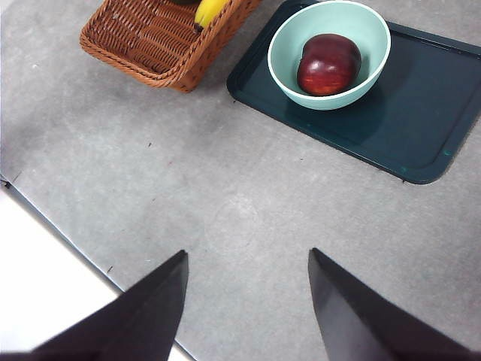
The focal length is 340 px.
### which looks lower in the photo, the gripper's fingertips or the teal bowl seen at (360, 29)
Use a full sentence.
In the photo, the gripper's fingertips appear lower than the teal bowl seen at (360, 29).

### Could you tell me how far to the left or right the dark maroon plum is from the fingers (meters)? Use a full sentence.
The sideways correction needed to align the end effector with the dark maroon plum is 0.080 meters to the right.

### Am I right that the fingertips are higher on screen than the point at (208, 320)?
Yes.

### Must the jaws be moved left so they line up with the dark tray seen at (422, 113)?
No.

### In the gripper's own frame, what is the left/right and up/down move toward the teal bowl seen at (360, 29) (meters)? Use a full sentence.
To line the gripper up with the teal bowl seen at (360, 29) in its own frame, it should move 0.119 meters to the right and 0.089 meters up.

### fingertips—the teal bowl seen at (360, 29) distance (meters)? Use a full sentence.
The distance separating the teal bowl from the fingertips is 0.320 meters.

